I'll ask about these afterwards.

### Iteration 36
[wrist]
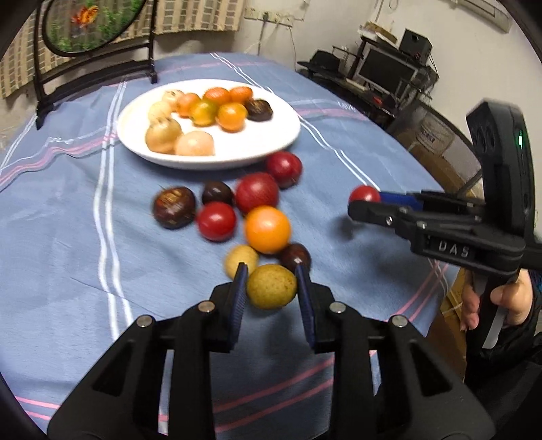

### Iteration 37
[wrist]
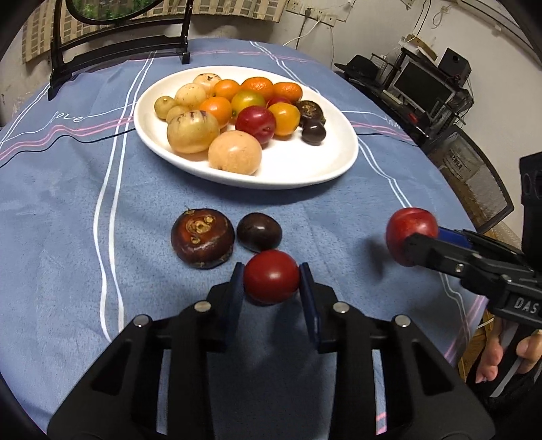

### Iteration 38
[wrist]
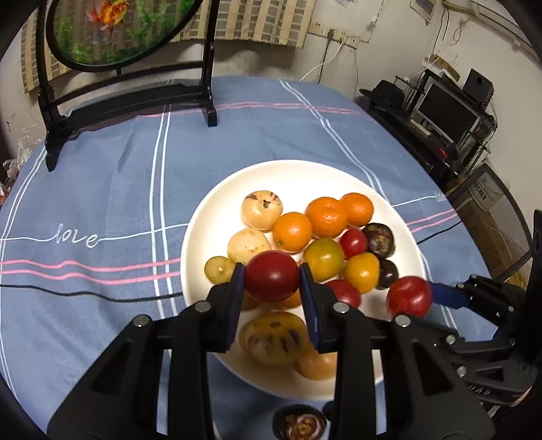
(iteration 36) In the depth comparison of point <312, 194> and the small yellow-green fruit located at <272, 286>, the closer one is the small yellow-green fruit located at <272, 286>.
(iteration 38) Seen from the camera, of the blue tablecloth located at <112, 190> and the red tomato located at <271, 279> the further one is the blue tablecloth.
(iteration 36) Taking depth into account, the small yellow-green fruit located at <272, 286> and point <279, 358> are 60 mm apart.
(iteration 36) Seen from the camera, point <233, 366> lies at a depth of 108 mm.
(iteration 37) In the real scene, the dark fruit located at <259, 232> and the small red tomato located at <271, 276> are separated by 35 mm, point to point.
